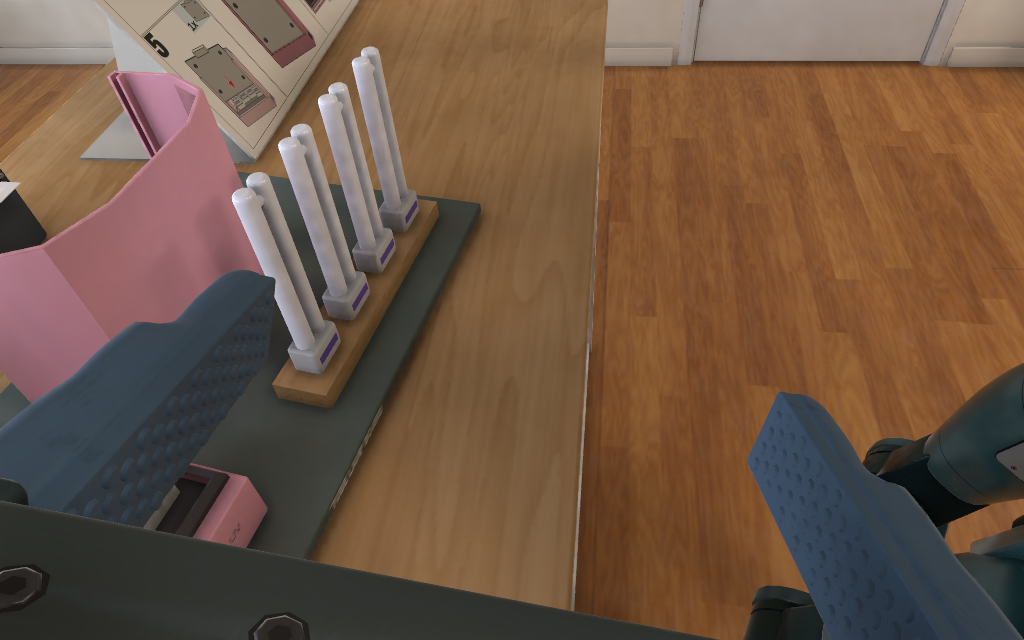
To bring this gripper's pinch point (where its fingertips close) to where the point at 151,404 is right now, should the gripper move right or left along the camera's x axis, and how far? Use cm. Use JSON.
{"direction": "left", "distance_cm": 5.4}

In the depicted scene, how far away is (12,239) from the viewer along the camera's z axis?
587 mm

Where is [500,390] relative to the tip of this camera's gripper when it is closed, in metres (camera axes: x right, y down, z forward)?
(-0.011, 0.037, 0.325)

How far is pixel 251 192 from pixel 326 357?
0.134 m

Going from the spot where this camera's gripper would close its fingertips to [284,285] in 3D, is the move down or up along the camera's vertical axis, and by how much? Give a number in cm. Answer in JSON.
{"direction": "up", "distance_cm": 3.2}

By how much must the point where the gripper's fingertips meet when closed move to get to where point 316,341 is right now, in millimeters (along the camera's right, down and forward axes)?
(-131, 2, 299)

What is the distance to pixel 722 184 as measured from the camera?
2022 mm

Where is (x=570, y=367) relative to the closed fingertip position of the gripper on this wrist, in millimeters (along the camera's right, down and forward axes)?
(39, 22, 335)

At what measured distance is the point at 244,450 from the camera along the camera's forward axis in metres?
0.441

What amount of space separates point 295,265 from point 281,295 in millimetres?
20

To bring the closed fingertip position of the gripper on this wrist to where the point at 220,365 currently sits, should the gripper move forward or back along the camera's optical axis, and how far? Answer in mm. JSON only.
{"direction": "back", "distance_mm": 31}

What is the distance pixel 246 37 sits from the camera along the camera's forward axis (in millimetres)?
727

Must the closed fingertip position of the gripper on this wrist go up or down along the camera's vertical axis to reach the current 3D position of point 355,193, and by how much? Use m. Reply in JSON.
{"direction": "up", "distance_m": 0.099}

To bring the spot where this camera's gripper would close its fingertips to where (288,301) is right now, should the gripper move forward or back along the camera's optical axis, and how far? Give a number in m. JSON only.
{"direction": "forward", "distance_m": 0.263}

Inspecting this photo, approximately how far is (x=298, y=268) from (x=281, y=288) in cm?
1.8

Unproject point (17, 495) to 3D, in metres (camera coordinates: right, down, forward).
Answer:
(-0.053, 0.019, 0.074)

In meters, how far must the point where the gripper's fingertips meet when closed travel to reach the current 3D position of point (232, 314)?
0.061

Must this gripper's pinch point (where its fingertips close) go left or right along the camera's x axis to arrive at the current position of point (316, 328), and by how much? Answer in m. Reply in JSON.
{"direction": "left", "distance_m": 0.132}

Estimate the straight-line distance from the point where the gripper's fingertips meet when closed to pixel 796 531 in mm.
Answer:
63

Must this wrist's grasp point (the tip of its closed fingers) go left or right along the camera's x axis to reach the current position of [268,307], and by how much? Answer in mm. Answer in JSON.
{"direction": "left", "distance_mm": 53}
